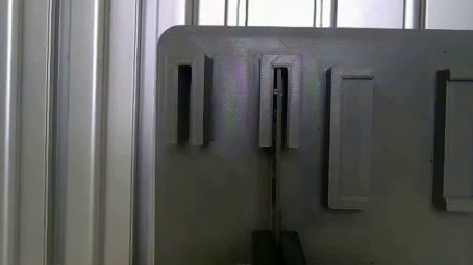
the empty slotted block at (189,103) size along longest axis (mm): 33
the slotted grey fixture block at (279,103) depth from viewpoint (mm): 154
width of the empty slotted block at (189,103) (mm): 17
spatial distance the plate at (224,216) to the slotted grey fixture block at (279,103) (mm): 57
